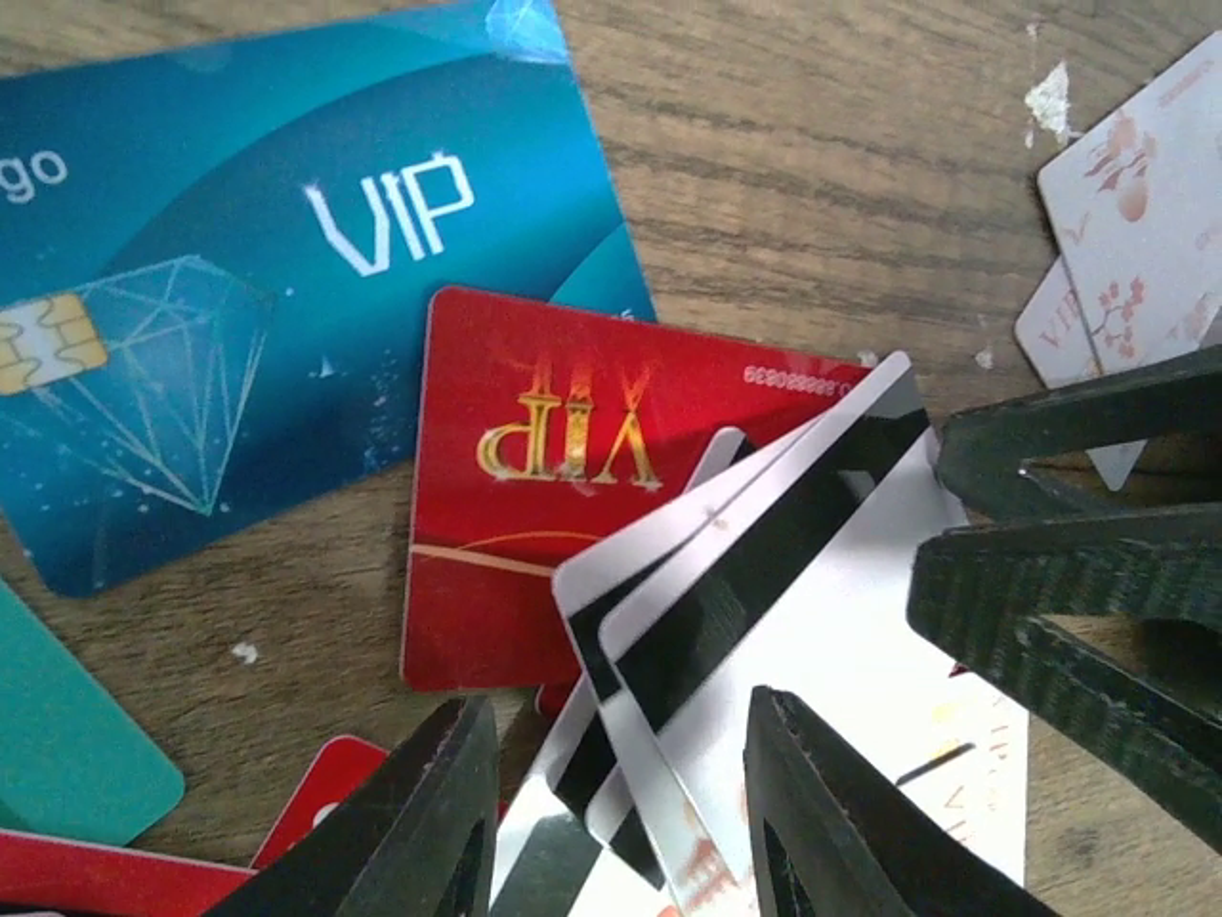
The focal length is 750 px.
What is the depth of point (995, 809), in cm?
16.1
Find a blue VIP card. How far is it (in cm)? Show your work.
Location: (235, 220)
Edge pixels: (207, 46), (351, 479)
Size in pixels = √((351 - 207)² + (479 - 46)²) = 456 px
Physical size ≈ 5.4 cm
Depth = focal length · physical size / size in pixels = 750 · 5.4 / 456 = 8.9 cm
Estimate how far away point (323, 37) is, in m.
0.09
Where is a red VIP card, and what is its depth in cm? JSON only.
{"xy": [346, 763], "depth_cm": 9.8}
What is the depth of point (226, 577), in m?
0.09
